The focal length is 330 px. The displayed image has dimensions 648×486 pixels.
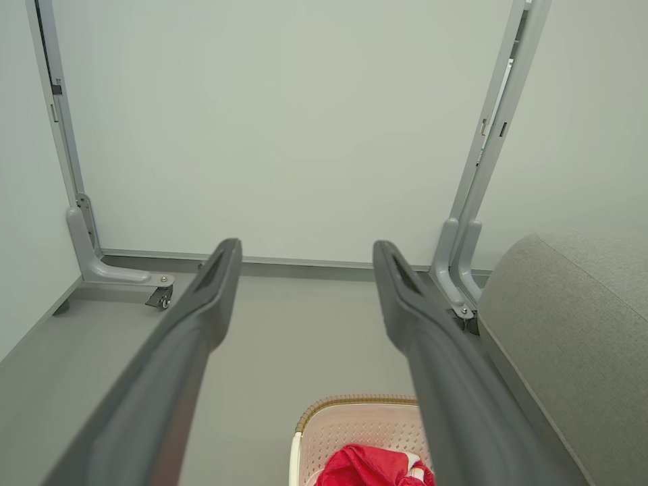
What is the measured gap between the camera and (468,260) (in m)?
0.979

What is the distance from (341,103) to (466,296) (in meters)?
0.607

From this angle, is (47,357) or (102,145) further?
(102,145)

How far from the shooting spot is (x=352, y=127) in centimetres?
78.0

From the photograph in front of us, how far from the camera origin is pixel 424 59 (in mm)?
727

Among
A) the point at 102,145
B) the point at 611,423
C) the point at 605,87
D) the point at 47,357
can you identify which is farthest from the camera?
the point at 605,87

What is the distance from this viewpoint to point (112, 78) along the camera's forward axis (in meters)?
0.659

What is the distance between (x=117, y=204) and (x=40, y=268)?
25.2 cm

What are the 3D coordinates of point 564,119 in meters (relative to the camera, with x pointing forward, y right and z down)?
(0.828, 0.586, -0.303)

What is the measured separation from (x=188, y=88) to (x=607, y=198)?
1.135 meters

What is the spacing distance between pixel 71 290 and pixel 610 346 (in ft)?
3.270

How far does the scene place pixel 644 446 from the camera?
0.407 m

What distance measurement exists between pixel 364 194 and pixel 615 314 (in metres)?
0.537

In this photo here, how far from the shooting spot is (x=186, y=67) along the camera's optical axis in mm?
671

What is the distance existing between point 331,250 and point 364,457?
1.744 feet

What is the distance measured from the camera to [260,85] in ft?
2.324

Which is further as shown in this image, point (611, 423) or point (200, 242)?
point (200, 242)

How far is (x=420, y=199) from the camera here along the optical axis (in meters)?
0.893

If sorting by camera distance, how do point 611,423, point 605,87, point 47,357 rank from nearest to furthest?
point 611,423 < point 47,357 < point 605,87

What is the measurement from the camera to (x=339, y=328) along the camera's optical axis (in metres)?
0.833

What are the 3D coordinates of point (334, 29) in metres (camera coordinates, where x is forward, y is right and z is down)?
(0.675, 0.022, -0.446)

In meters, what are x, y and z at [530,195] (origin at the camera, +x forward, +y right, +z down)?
(0.922, 0.554, -0.129)

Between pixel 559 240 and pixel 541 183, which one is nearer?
pixel 559 240
